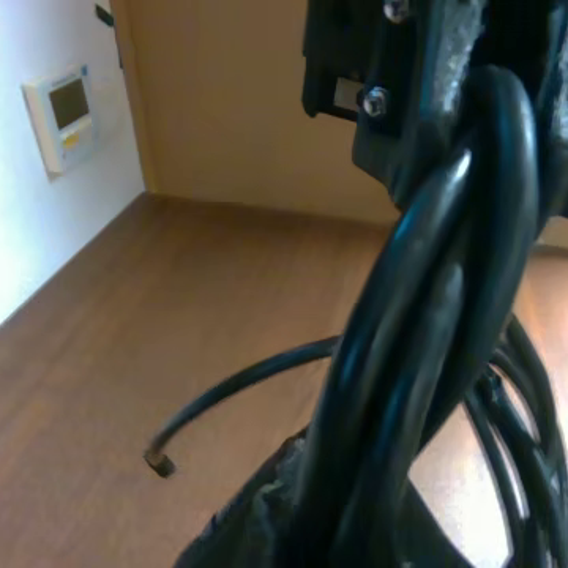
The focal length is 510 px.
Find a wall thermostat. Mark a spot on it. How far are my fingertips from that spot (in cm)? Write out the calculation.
Where the fingertips would meet: pixel (339, 466), depth ≈ 9.5 cm
Wall thermostat: pixel (65, 123), depth ≈ 72.6 cm
Ahead = object depth - fingertip depth = 72.6 - 9.5 = 63.1 cm
Right of the fingertips ≈ -39.8 cm
Down from the fingertips ≈ -26.4 cm
Distance = √(ahead² + right² + down²) = √(63.1² + (-39.8)² + (-26.4)²) = 79.1 cm
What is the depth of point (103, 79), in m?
0.801
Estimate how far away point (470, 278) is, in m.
0.066
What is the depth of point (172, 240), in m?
0.853
